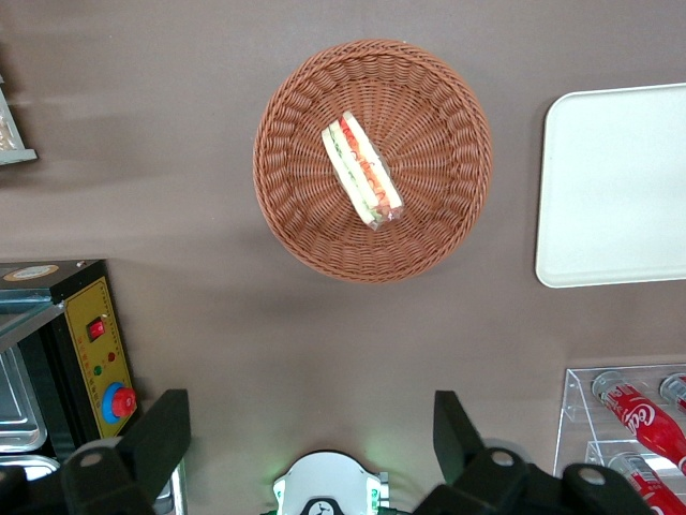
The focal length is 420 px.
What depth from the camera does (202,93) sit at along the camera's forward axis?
0.535 meters

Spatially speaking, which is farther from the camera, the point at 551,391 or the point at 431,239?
the point at 551,391

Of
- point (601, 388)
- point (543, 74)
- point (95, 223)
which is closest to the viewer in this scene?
point (543, 74)

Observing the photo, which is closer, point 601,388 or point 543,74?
point 543,74

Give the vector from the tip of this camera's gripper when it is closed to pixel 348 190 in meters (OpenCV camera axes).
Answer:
(0.015, -0.134, 0.307)

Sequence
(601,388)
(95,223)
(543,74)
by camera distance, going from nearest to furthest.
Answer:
(543,74)
(95,223)
(601,388)

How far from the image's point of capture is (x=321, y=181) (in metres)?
0.555

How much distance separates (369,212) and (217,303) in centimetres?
30.4

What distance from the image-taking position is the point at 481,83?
0.525 meters

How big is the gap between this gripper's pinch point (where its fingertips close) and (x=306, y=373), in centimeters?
52.0

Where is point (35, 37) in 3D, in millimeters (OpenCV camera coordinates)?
(-387, -282, 518)

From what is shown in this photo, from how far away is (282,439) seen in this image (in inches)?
27.86

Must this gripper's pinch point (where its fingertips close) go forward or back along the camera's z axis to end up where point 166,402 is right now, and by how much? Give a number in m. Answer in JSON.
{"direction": "back", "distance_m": 0.031}

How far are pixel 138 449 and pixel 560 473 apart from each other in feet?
2.605

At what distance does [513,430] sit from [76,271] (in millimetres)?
708

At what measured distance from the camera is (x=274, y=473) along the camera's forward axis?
73.2cm

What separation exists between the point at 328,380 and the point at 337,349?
59mm

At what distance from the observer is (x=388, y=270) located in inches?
21.96

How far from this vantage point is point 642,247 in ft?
1.931

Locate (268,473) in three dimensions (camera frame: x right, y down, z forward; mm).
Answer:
(-137, 372, 732)

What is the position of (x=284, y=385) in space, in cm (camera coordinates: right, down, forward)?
(-9.9, 19.8, 67.3)

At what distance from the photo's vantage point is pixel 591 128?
1.767ft

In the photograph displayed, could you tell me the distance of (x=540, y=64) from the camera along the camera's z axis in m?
0.517

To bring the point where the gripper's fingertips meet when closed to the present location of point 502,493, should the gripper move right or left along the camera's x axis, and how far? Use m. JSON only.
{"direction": "right", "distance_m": 0.046}

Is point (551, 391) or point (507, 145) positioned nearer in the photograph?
point (507, 145)

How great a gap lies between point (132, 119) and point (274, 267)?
273mm

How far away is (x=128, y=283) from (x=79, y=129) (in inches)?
8.76
